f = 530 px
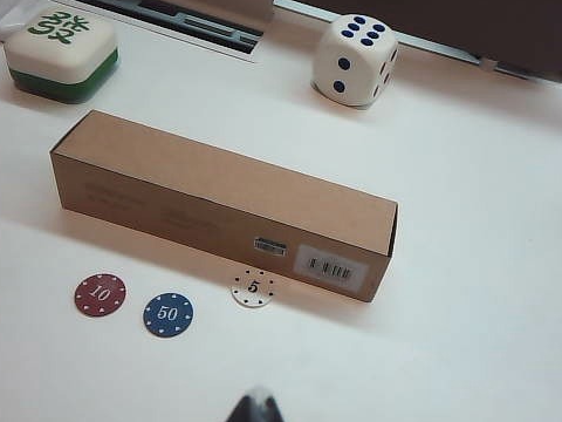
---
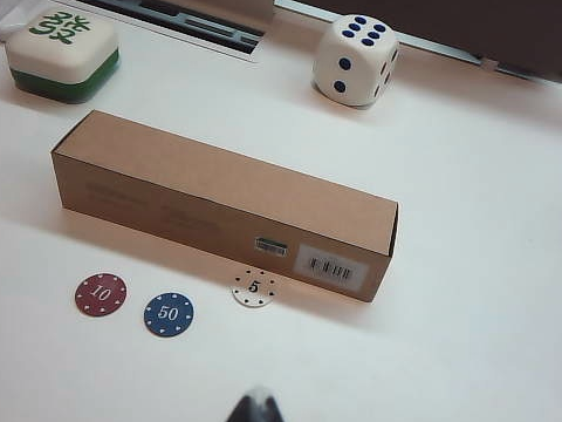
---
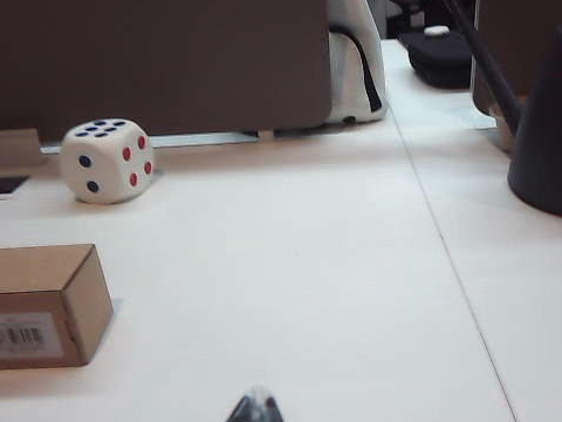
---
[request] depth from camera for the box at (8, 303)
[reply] 15.3 inches
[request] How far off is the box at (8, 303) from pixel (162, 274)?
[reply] 5.7 inches
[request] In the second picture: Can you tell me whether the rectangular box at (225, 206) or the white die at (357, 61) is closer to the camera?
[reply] the rectangular box
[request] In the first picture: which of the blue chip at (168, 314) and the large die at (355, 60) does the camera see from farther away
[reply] the large die
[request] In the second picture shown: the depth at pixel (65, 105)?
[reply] 23.1 inches
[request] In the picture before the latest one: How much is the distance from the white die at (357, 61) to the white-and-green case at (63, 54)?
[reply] 12.4 inches
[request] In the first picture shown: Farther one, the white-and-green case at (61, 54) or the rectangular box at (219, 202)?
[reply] the white-and-green case
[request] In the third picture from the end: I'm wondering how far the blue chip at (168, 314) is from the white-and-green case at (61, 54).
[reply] 11.7 inches
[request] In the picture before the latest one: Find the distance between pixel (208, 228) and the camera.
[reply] 18.2 inches
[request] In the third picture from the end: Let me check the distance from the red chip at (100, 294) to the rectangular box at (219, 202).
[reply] 4.8 inches
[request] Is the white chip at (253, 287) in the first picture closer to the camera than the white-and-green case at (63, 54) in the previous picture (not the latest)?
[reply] yes
